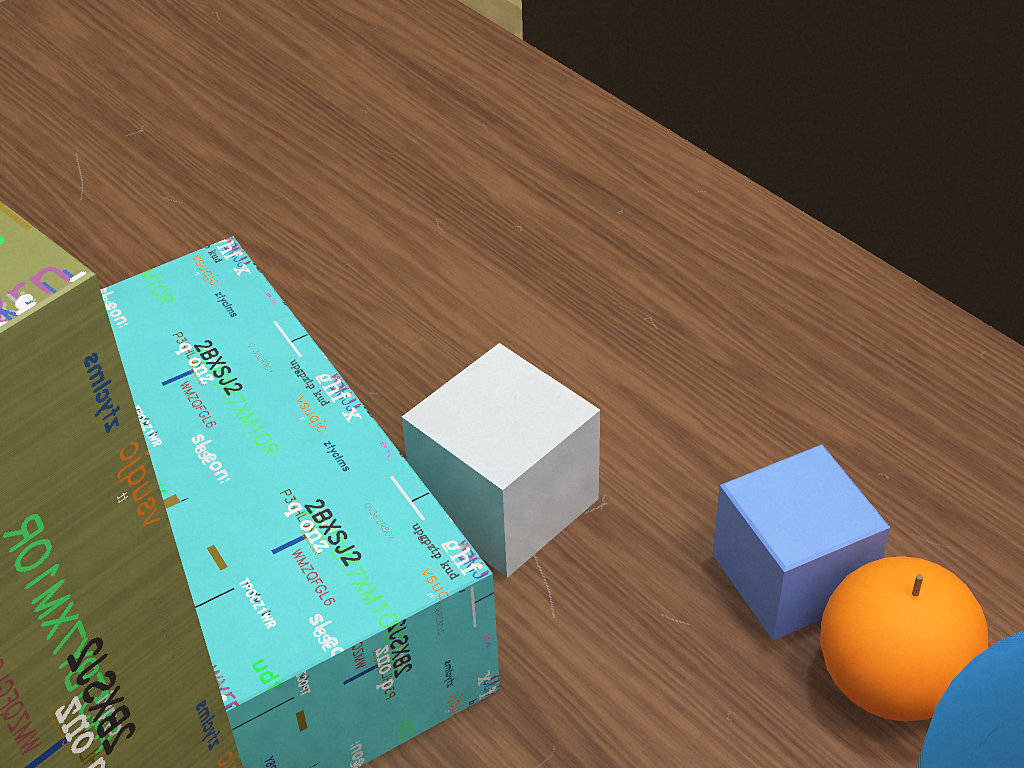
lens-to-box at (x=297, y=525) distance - 567 mm
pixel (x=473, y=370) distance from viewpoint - 645 mm
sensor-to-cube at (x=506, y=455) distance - 613 mm
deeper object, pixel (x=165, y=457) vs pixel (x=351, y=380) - pixel (x=351, y=380)
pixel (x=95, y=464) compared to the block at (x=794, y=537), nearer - pixel (x=95, y=464)
